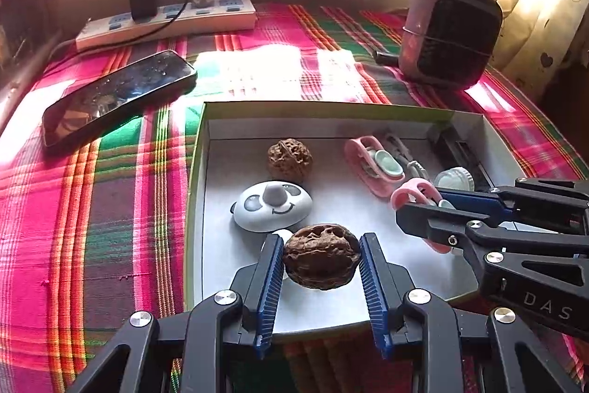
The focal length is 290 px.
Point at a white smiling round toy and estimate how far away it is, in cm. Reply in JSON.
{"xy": [267, 206], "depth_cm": 15.0}
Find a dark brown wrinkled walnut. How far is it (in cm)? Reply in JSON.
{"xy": [321, 255], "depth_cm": 10.4}
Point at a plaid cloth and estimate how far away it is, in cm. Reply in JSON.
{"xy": [77, 242], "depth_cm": 13.0}
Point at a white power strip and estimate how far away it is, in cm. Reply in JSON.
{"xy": [227, 14], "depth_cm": 32.0}
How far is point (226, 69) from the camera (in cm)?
26.9
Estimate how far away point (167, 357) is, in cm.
6.1
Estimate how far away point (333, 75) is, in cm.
29.4
